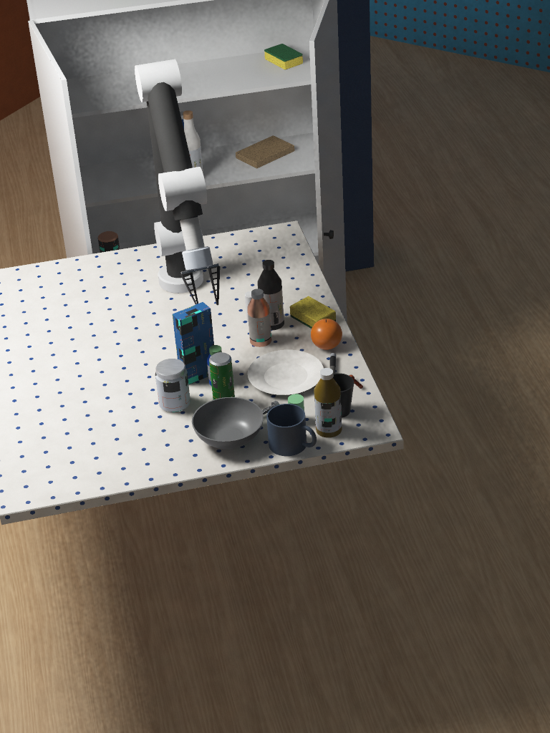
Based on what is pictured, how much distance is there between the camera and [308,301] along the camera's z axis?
149.07 inches

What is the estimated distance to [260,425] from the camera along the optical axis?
333.9 cm

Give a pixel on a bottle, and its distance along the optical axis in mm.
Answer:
(327, 405), 3322 mm

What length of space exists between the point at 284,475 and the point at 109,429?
3.407 feet

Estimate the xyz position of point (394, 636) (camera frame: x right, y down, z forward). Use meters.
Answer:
(0.315, 0.714, 3.825)

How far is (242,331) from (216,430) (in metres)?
0.420

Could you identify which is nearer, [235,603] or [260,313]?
[260,313]

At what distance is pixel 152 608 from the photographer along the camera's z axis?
12.990 feet

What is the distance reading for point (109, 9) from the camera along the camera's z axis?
164.59 inches

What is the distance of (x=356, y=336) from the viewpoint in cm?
495.6

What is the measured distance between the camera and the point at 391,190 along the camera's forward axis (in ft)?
18.896

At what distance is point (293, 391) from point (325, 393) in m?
0.210

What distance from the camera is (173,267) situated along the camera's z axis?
389.5cm

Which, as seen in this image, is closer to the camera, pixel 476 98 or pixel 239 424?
pixel 239 424

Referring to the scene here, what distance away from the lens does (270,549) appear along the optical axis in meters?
4.122

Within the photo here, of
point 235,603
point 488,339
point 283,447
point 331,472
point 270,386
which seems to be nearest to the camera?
point 283,447

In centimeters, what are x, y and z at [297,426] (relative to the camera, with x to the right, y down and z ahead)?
(5.1, 13.6, 329.0)

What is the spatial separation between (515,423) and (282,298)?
1142 millimetres

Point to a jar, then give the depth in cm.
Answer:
[172, 385], 343.5 cm
